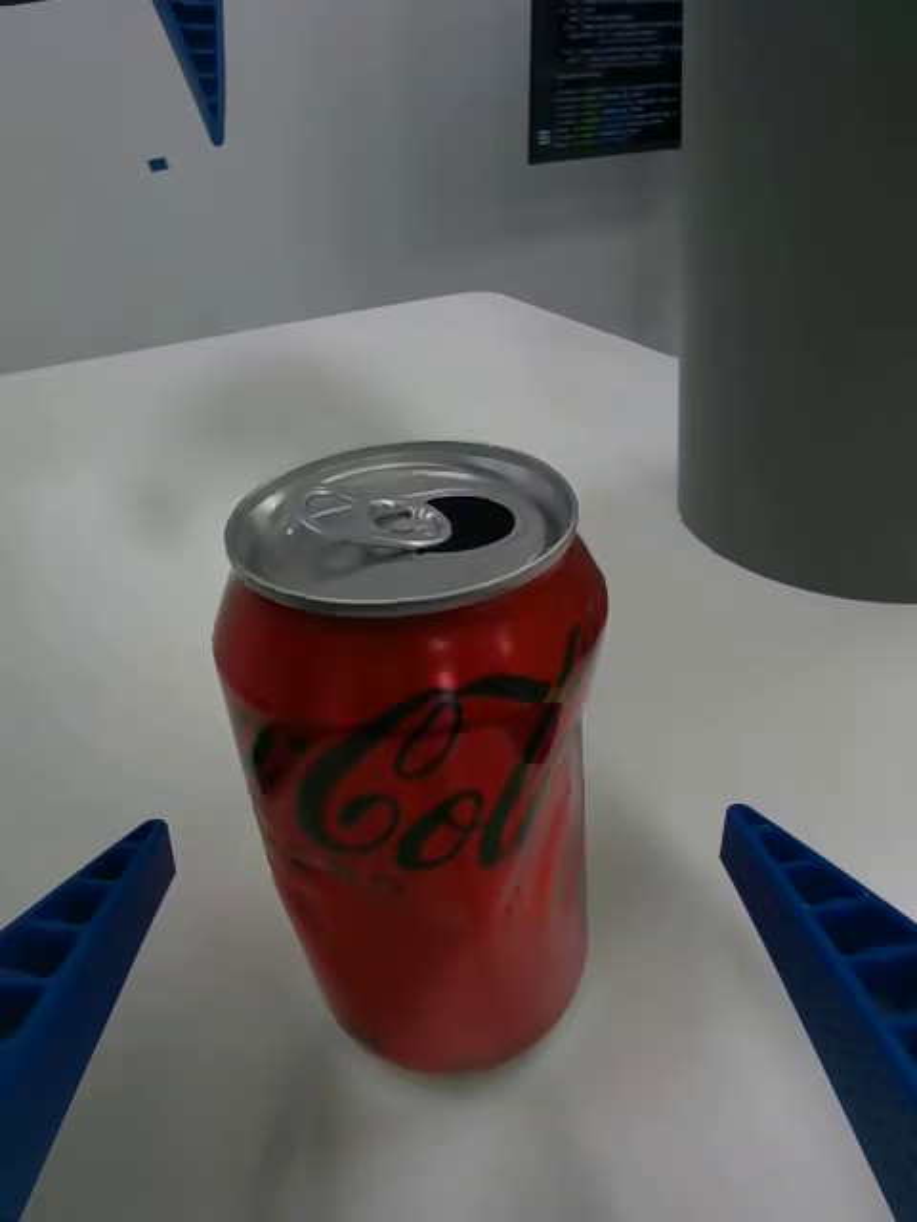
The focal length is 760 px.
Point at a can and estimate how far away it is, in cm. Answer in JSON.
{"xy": [409, 745], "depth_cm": 10.5}
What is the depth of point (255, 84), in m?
1.191
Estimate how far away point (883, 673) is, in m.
0.274
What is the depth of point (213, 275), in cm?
129.2
